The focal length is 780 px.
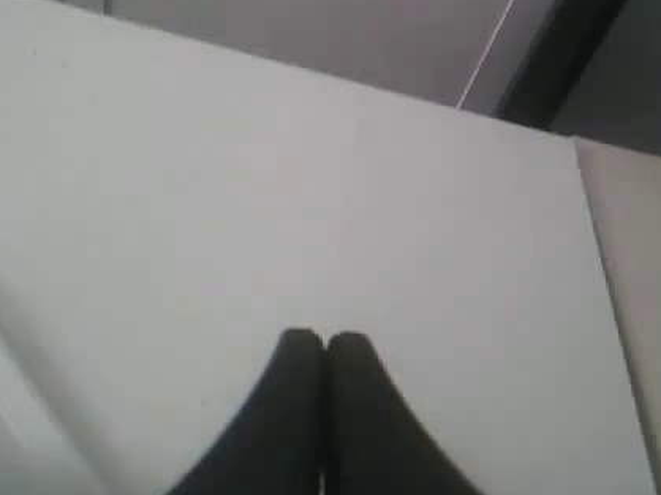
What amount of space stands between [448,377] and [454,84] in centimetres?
75.0

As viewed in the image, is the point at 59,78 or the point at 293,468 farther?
the point at 59,78

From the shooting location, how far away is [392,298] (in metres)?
0.508

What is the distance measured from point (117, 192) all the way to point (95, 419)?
0.161 metres

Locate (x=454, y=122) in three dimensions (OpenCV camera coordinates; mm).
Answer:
(105, -105, 651)

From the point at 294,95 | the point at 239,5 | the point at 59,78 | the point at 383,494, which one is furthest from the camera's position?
the point at 239,5

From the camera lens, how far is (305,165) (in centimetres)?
57.0

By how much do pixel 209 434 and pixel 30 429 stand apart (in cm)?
8.8

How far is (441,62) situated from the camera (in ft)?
3.672

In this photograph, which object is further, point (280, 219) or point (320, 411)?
point (280, 219)

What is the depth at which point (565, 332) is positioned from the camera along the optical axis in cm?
52.7

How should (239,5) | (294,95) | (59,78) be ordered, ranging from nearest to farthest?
(59,78), (294,95), (239,5)

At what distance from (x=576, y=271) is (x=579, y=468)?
0.158m

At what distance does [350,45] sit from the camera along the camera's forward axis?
111.2 centimetres

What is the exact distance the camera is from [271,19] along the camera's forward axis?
1095mm

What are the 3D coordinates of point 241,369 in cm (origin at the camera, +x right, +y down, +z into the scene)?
(-5.0, 6.8, 44.7)

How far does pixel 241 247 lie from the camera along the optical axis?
0.505m

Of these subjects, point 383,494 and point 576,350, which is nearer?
point 383,494

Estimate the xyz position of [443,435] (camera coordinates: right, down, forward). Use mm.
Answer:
(64, 106, 452)

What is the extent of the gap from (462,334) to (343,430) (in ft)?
1.386

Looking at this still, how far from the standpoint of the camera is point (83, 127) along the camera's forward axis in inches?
21.19

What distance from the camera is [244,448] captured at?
0.084 meters

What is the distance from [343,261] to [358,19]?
2.139 ft
